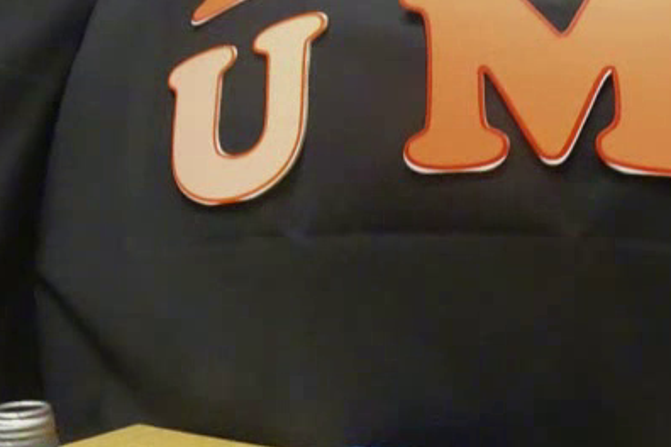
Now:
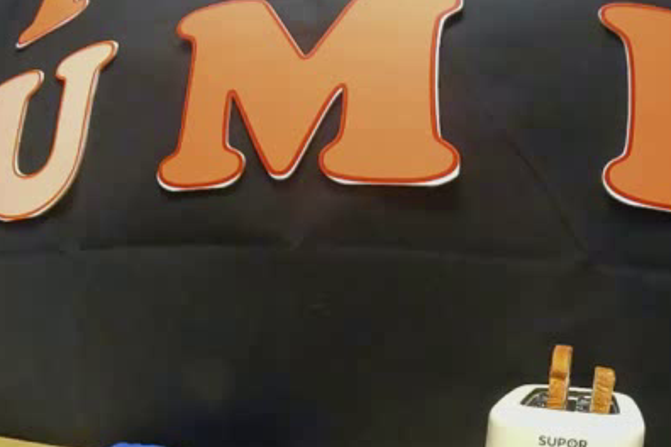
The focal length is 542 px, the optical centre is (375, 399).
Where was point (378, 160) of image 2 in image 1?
[660, 149]
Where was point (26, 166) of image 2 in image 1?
[231, 146]
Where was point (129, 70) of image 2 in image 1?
[343, 44]
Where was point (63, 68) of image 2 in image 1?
[262, 42]
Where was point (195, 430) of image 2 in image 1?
[434, 434]
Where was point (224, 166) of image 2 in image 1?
[486, 148]
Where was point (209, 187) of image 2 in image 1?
[468, 169]
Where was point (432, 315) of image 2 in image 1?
out of view
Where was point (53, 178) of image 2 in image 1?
[269, 158]
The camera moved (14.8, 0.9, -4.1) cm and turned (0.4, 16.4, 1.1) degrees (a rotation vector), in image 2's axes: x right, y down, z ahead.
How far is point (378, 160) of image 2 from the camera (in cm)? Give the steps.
Match in image 1: (660, 149)
Lens distortion: too large to triangulate
Depth by eye ≈ 56.3 cm
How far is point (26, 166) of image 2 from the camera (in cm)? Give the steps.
Match in image 1: (231, 146)
Lens distortion: too large to triangulate
Depth by eye ≈ 67.1 cm
